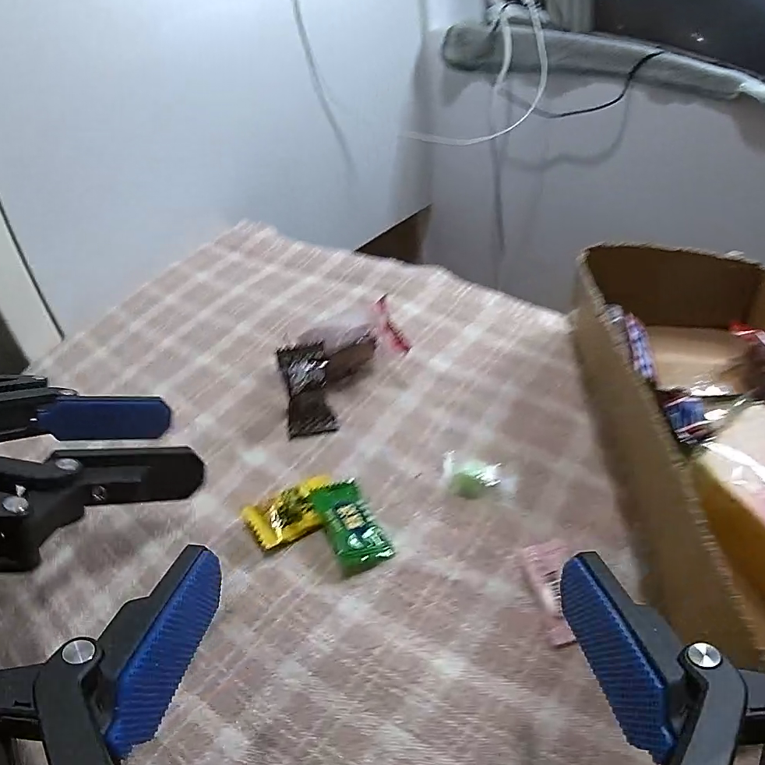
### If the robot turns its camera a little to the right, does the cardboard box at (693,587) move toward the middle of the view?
yes

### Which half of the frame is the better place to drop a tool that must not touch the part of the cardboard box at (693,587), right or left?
left

